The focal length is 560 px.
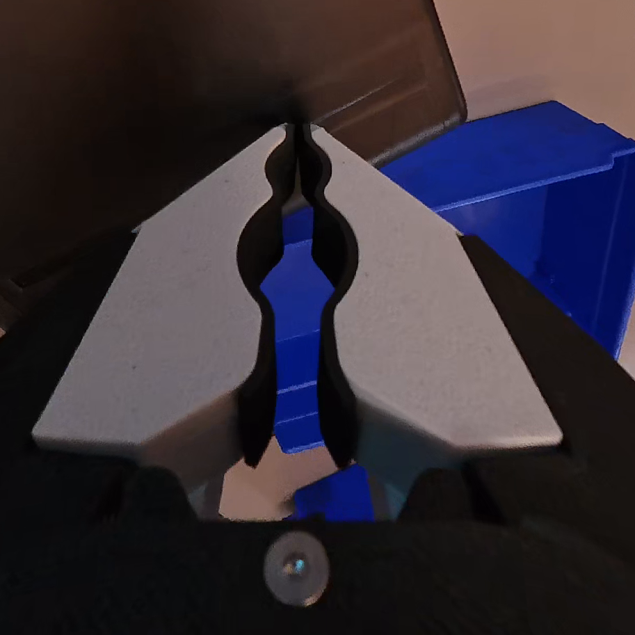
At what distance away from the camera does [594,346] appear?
0.08 m

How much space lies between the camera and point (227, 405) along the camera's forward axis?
73mm

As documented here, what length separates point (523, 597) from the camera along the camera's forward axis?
5.6 cm

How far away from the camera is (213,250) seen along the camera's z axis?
0.09 m
